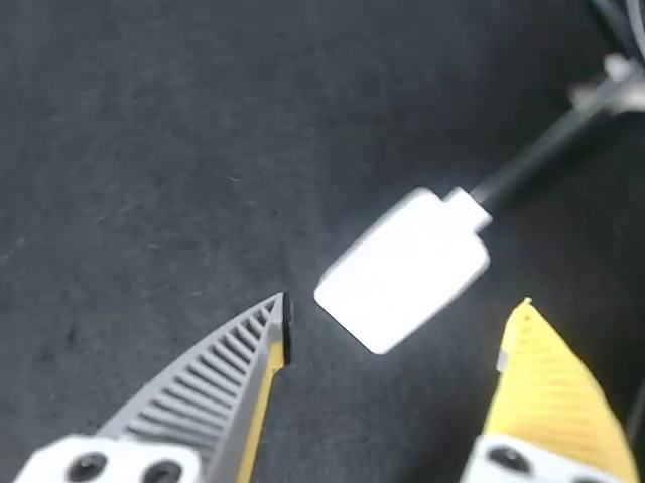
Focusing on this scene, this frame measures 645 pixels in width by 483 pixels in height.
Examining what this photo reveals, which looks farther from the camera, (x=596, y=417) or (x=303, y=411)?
(x=303, y=411)

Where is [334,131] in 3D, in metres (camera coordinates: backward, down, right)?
(-0.154, -0.035, 0.008)

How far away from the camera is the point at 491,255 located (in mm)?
155

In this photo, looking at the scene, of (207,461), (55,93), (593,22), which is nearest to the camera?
(207,461)

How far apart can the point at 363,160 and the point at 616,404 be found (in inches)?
4.79

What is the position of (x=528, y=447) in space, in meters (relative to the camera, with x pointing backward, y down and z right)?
(-0.076, 0.035, 0.036)

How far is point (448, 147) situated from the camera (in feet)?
0.492

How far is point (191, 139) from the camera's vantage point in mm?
160

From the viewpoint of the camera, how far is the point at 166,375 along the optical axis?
93 millimetres

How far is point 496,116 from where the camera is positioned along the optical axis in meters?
0.147

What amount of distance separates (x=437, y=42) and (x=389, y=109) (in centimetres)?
2.5

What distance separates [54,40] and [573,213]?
0.606 feet

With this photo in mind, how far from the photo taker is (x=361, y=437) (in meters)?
0.172

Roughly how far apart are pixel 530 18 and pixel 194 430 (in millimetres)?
146

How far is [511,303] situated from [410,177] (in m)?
0.055

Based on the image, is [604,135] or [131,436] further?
[604,135]

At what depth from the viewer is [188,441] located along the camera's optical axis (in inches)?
3.08

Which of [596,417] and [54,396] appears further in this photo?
[54,396]

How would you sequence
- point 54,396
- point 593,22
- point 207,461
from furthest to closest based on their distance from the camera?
point 54,396 > point 593,22 > point 207,461

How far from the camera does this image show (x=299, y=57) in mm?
151

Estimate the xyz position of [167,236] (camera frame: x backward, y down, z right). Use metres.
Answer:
(-0.167, 0.001, -0.052)

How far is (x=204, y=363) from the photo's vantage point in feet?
0.325

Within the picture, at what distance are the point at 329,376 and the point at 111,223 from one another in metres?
0.098
